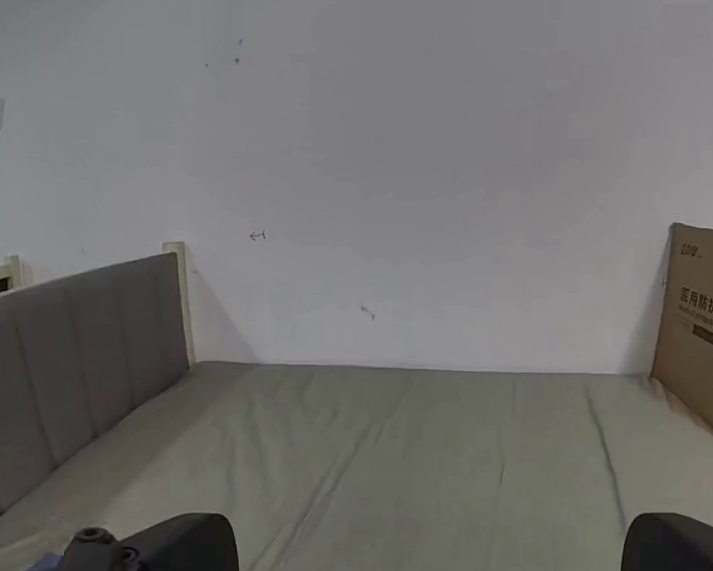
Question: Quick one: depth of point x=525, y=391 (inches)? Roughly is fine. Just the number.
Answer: 40

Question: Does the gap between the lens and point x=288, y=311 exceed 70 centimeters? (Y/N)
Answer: Y

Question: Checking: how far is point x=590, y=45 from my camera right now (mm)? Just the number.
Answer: 976

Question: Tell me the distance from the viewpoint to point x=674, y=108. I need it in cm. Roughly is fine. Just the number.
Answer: 96

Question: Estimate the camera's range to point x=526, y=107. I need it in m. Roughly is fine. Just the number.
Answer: 1.05

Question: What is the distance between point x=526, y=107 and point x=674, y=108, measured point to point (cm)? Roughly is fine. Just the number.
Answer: 49

